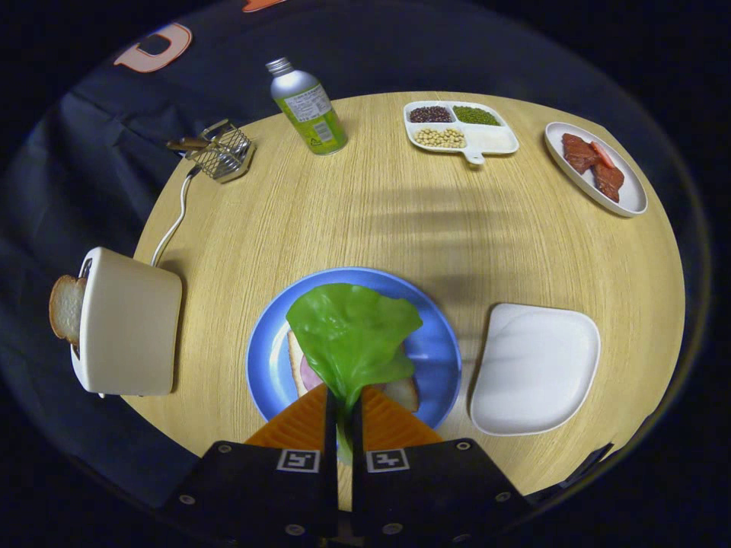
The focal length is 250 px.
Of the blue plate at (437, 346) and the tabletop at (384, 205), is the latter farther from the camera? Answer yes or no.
yes
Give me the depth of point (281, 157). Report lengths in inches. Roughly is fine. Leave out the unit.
15
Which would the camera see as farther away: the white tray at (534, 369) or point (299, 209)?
point (299, 209)
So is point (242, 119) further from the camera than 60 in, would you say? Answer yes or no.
no
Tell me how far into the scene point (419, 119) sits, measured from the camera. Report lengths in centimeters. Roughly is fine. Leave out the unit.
32
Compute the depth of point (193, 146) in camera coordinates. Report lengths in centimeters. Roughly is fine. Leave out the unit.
25
